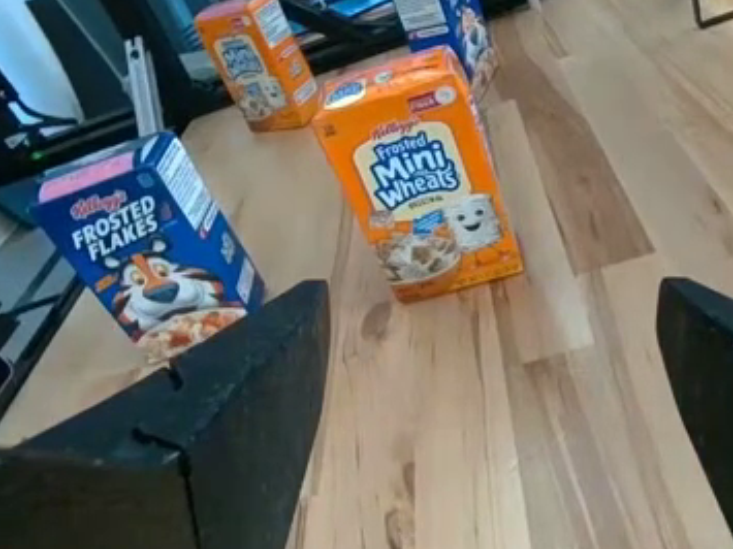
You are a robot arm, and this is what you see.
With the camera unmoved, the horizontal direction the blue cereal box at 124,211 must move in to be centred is right.
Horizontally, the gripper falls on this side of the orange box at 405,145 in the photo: right
